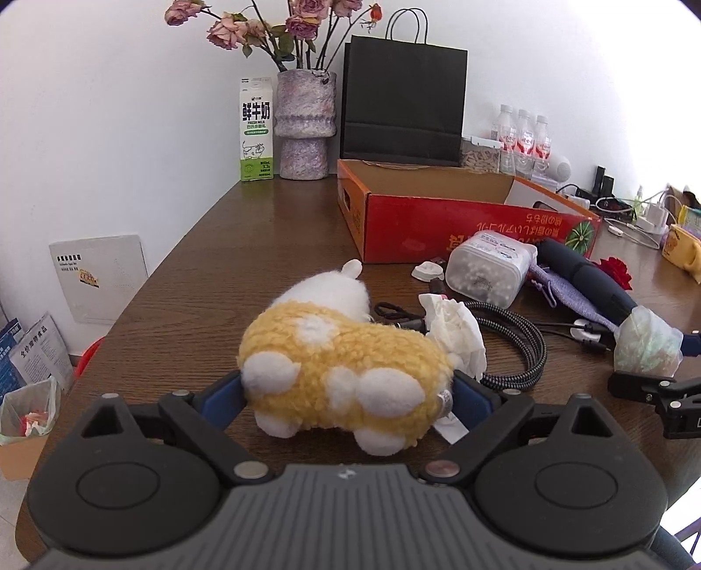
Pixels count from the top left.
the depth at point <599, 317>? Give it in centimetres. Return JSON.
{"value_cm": 22.0}
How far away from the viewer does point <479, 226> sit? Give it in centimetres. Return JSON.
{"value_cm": 31.3}
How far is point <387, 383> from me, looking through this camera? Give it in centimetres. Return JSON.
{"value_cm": 11.1}
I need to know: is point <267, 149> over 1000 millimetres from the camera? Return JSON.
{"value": false}
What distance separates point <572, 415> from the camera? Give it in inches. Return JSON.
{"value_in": 2.8}
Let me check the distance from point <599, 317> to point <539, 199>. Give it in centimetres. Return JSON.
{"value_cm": 30.9}
